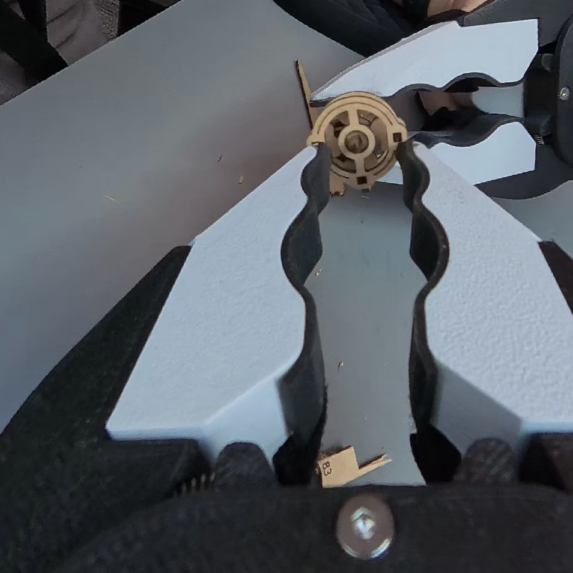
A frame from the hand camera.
Please estimate how far the wheel at [357, 142] lies from the surface at [121, 224].
1: 0.10 meters 2: 0.06 meters
1
Where along the depth axis is the surface at [315, 136], counting from the camera?
1: 0.04 meters 2: 0.07 meters 3: 0.02 meters 4: 0.14 meters
4
depth of the wheel at [357, 142]
1: 0.07 meters 2: 0.15 meters
2
i need the depth for the surface at [313, 376]
1: 0.02 meters 2: 0.01 meters 3: 0.08 meters 4: 0.04 meters
3
